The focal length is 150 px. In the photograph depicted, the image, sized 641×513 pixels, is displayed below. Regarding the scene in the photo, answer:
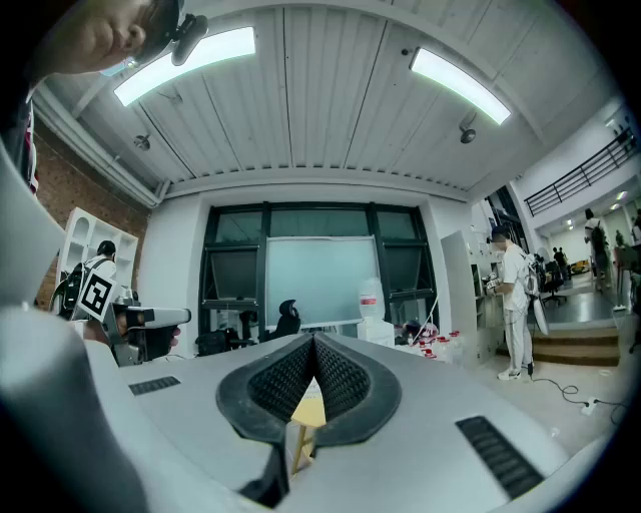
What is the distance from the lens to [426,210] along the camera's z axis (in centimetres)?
221.3

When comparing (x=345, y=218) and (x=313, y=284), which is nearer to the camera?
(x=313, y=284)

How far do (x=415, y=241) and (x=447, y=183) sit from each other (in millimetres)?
1343

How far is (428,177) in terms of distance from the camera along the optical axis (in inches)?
80.11

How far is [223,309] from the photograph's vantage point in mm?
1796

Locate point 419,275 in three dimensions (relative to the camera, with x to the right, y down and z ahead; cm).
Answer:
(177.2, 29.7, 234.1)

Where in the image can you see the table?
(308, 407)

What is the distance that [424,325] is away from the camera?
5.838 ft

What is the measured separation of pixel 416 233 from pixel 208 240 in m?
3.485

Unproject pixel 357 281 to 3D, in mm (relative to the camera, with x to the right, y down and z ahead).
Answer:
(566, 329, 2106)

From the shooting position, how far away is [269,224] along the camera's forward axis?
2.244m

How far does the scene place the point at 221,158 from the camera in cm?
161.2

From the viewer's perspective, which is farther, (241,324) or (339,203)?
(339,203)

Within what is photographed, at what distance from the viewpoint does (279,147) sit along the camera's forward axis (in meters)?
1.599

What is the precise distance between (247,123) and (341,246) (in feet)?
6.392

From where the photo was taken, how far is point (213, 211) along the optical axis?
7.111 ft

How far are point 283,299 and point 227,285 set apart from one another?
887mm

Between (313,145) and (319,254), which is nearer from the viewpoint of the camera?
(313,145)
